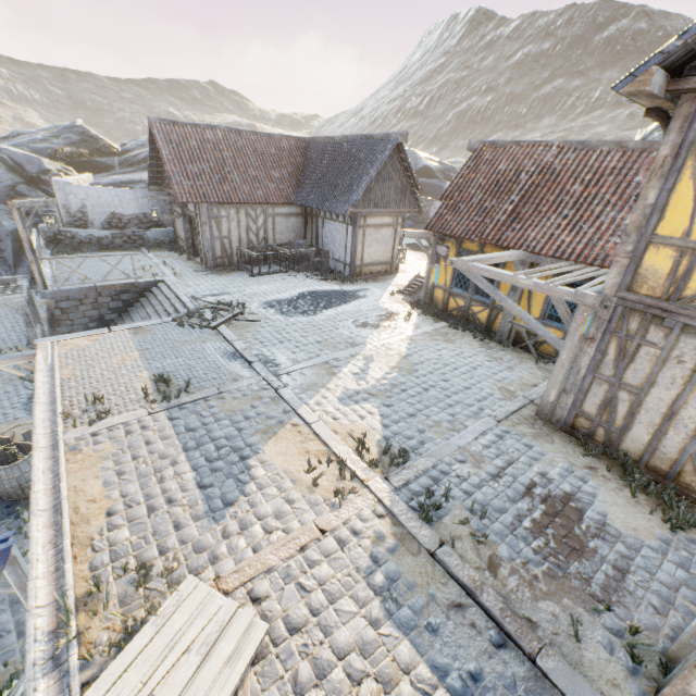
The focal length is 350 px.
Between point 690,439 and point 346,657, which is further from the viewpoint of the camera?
point 690,439

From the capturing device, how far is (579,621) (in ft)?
13.3

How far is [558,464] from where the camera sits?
6.51 m

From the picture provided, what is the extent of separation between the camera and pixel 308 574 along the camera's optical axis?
446 cm

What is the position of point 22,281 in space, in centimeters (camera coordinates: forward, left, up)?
(1411, 1321, 271)

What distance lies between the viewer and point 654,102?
5.21 metres

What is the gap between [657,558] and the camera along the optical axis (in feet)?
16.3

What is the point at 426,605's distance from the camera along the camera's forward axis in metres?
4.23

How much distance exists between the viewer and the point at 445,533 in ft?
16.7

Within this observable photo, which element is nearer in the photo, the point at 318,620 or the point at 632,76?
the point at 318,620

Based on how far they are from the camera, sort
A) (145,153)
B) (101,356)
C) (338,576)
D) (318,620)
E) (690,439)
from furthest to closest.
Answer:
(145,153)
(101,356)
(690,439)
(338,576)
(318,620)

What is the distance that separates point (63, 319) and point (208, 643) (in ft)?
46.2

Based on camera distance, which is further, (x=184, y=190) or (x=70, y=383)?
(x=184, y=190)

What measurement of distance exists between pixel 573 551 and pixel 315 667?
151 inches

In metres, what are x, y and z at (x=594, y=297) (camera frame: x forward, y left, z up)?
(6.25, -4.43, 0.91)

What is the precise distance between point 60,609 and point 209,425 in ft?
10.7

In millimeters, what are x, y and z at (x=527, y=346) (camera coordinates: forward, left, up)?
(10703, -5536, 50)

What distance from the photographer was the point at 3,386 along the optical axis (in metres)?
12.8

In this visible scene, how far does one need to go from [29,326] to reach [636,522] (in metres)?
18.4

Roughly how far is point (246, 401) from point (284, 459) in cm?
195

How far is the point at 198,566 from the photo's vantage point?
14.6ft

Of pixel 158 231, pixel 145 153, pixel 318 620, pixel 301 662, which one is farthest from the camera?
pixel 145 153

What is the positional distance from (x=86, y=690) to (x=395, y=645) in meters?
3.09
